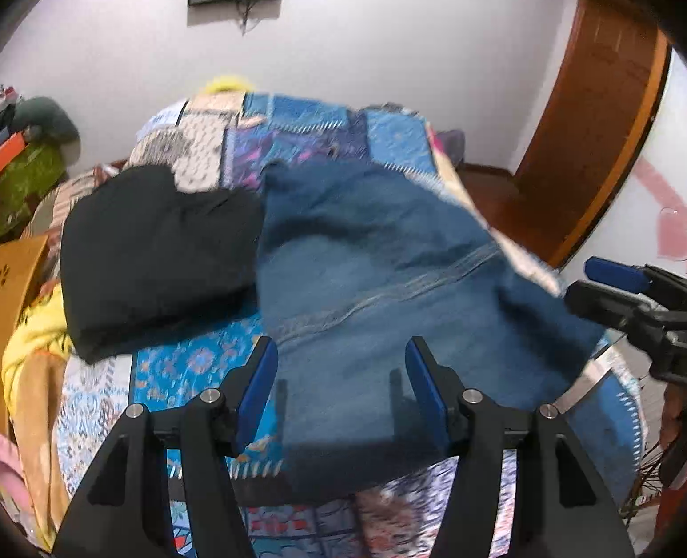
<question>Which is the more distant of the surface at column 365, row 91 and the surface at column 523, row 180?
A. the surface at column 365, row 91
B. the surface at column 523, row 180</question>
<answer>B</answer>
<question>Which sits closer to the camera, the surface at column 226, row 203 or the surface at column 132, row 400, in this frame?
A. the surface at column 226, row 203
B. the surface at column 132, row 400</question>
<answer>B</answer>
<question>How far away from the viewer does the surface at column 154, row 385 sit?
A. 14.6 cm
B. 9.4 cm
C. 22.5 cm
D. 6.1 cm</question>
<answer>C</answer>
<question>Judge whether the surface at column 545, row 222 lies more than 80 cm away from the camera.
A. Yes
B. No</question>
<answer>A</answer>
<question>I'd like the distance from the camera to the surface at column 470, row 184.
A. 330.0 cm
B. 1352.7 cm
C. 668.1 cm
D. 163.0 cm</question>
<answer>D</answer>
